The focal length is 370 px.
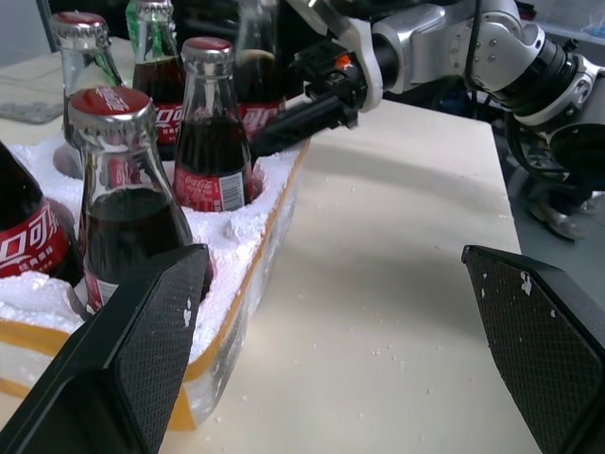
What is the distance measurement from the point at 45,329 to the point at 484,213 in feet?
1.433

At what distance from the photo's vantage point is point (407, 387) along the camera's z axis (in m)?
0.256

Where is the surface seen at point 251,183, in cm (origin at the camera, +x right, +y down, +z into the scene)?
(-3.4, -3.0, 25.4)

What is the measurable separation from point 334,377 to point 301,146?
0.579 feet

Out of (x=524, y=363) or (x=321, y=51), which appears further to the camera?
(x=321, y=51)

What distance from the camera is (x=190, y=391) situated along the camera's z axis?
0.172 meters

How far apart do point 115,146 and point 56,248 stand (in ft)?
0.291

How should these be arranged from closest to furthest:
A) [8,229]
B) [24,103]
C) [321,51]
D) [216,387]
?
[8,229] → [216,387] → [321,51] → [24,103]

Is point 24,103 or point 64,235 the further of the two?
point 24,103

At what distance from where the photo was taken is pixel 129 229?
0.149 meters

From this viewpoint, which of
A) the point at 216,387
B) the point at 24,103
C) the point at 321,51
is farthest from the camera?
the point at 24,103

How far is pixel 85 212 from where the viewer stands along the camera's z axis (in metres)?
0.151

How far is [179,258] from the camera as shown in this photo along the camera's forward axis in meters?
0.084

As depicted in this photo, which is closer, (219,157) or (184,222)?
(184,222)

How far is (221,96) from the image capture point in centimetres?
21.3

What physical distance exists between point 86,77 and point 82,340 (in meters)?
0.209

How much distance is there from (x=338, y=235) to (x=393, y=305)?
0.092 m

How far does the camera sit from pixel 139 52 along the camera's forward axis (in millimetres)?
277

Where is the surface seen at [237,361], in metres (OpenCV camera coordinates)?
(-0.045, 0.093, 0.257)

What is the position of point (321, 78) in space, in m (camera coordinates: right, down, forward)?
(0.014, -0.109, 0.273)

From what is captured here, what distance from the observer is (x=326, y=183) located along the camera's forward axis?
443mm

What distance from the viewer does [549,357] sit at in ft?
0.223

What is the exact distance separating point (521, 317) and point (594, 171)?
316mm
